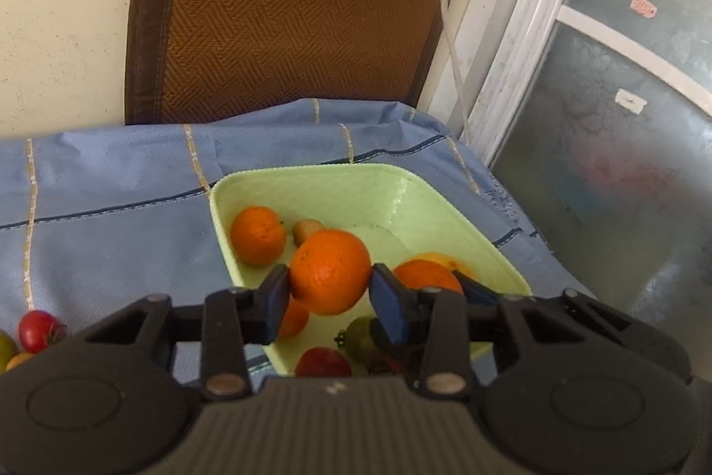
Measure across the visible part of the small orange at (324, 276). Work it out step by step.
Physical size ≈ 3.5 cm
Edge pixels: (301, 303), (359, 239)
Apparent size = √((359 - 301)² + (303 - 239)²) = 86 px
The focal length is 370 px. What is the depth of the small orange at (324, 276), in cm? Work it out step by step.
Depth = focal length × physical size / apparent size = 370 × 3.5 / 86 = 15.1 cm
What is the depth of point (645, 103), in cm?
31.0
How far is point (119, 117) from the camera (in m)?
0.310
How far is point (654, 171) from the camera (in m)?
0.316
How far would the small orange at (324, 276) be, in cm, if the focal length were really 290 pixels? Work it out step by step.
Depth = focal length × physical size / apparent size = 290 × 3.5 / 86 = 11.8 cm
